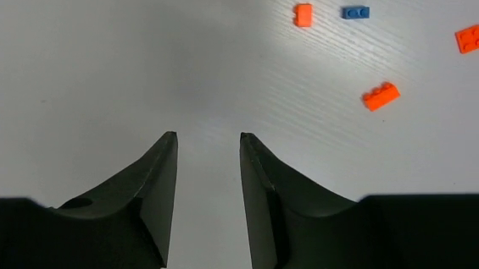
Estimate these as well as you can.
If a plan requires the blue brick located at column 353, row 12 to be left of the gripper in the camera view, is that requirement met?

No.

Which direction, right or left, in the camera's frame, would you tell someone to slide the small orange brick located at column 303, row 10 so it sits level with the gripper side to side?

Left.

